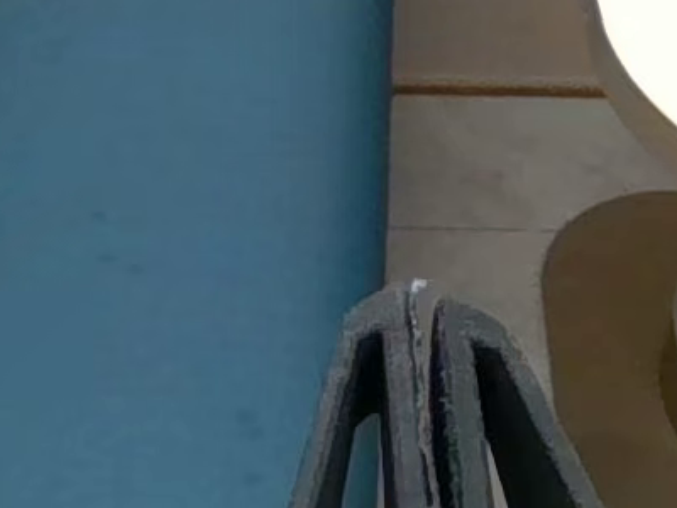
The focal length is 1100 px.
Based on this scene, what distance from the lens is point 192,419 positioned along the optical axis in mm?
631

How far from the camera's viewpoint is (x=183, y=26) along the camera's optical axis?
95.9 cm

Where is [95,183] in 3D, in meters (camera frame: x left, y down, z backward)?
(0.177, -0.049, -0.798)

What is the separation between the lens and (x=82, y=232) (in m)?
0.757

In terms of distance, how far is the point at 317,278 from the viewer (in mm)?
724

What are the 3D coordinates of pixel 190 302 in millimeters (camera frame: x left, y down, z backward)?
(97, 32, -705)

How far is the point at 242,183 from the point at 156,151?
77mm

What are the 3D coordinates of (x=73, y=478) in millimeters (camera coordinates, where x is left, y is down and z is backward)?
(148, 125, -597)

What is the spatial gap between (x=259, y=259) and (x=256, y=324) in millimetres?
59

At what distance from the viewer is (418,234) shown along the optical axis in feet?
4.759

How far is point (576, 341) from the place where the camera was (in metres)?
1.306

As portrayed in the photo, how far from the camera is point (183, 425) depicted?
0.629 meters

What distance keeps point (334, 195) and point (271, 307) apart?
0.122m

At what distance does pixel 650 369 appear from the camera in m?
1.274

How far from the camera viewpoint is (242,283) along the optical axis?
719 mm
